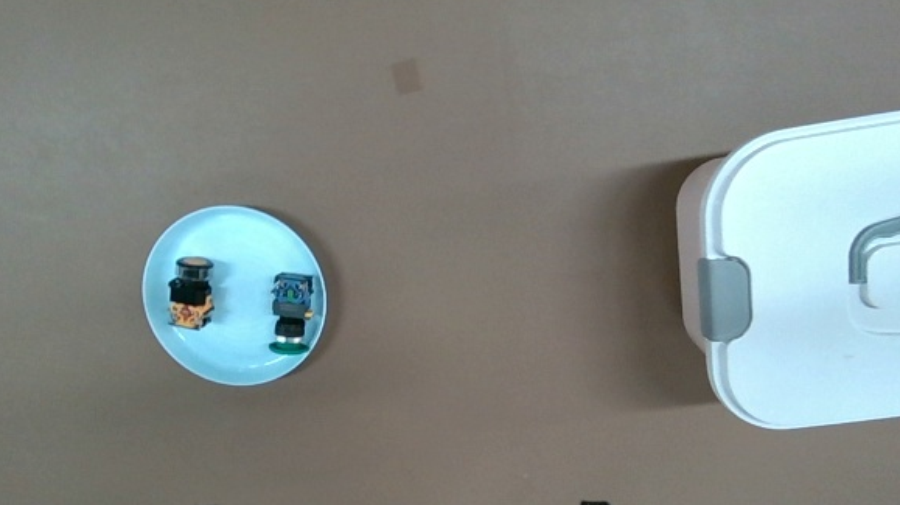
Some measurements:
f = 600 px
- In the real world, how wide is the small component at (191, 296) in inches? Leave out the unit.
= 1.6
- From the camera, how far is the light blue plate at (249, 246) in inches? Leave out the unit.
= 23.8
- Tell me the actual length of the small component at (191, 296). [inches] Leave out the unit.
= 2.8
- Between the light blue plate at (249, 246) and the small component at (191, 296), what's the distance in inches? Leave out the unit.
= 2.9
